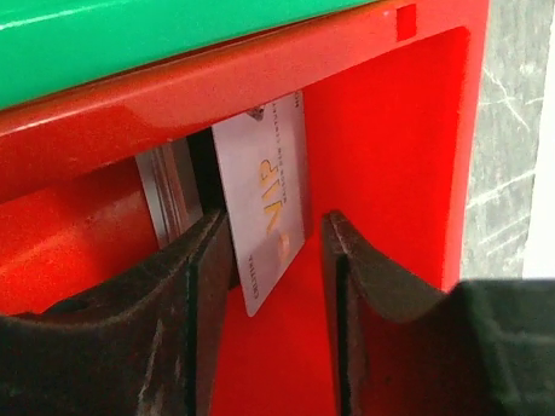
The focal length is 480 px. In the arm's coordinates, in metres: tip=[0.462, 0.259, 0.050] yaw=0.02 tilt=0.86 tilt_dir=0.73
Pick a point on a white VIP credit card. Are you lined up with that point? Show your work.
White VIP credit card: at (259, 143)
Where the gripper would land if it went straight down: (266, 202)
Error right in the image ~ -0.001 m
Error up in the image ~ 0.021 m
Image right, in the arm's axes = (cos(yaw), sin(yaw)) = (cos(0.02), sin(0.02)) = (1.000, 0.020)
Image up, in the arm's axes = (-sin(yaw), cos(yaw)) = (-0.020, 1.000)
Move = error right * image right + error up * image up = -0.001 * (1.000, 0.020) + 0.021 * (-0.020, 1.000) = (-0.001, 0.021) m
Goal = tip + move = (0.462, 0.259) + (-0.001, 0.021) = (0.461, 0.280) m
Distance to move = sqrt((-0.001)**2 + 0.021**2) = 0.021 m
Lined up (within 0.02 m)? 0.021 >= 0.02, so no
